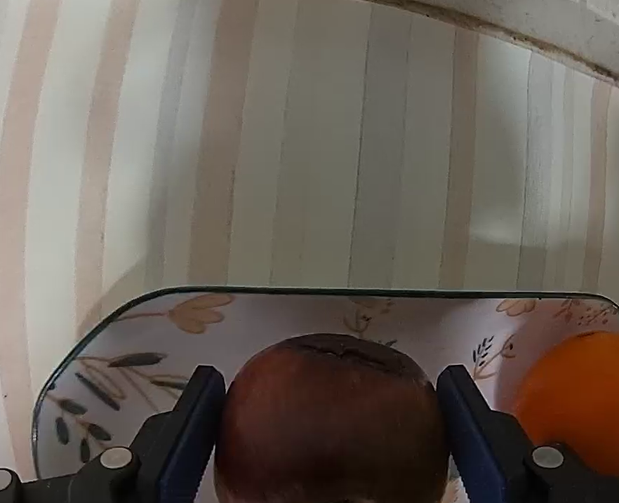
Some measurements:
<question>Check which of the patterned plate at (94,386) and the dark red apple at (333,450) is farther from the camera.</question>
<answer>The patterned plate</answer>
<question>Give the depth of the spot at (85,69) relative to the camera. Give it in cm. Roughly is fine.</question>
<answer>14 centimetres</answer>
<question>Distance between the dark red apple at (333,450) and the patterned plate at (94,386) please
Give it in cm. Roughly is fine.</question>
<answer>9 centimetres</answer>
